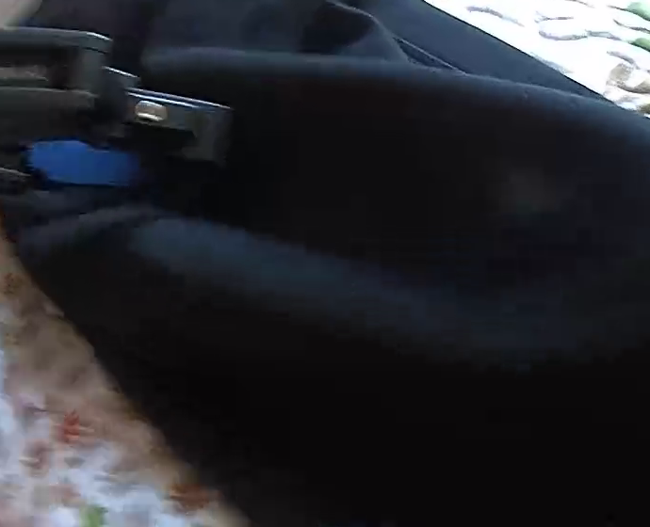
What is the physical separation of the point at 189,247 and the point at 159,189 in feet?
0.13

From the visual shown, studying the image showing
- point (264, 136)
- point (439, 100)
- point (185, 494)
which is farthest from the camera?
point (264, 136)

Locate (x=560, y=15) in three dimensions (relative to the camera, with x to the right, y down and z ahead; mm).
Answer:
(98, -120, 235)

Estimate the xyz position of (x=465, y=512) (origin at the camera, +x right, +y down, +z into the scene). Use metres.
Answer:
(0.027, 0.050, 0.106)

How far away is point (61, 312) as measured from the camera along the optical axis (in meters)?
0.20

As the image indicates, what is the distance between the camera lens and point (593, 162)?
0.314ft

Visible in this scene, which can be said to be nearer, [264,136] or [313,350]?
[313,350]

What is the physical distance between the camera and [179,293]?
0.474 feet

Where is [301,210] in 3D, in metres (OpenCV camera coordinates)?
(-0.006, -0.014, 0.151)

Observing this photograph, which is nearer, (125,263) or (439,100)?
(439,100)

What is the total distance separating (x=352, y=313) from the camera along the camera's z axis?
0.12 meters

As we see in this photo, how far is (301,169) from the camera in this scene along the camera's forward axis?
15.2cm

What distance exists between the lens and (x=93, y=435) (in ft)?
0.54

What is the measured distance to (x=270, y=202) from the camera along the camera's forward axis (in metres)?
0.16

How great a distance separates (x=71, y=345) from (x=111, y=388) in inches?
1.30

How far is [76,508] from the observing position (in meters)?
0.15

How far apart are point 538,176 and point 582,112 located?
0.01 metres

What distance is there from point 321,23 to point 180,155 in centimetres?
10.7

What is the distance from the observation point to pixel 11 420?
7.13 inches

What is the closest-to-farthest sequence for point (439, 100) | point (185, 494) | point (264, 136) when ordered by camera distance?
1. point (439, 100)
2. point (185, 494)
3. point (264, 136)

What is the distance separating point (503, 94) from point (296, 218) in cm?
6.4

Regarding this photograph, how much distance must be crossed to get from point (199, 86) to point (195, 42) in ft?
0.28

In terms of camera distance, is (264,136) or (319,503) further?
(264,136)
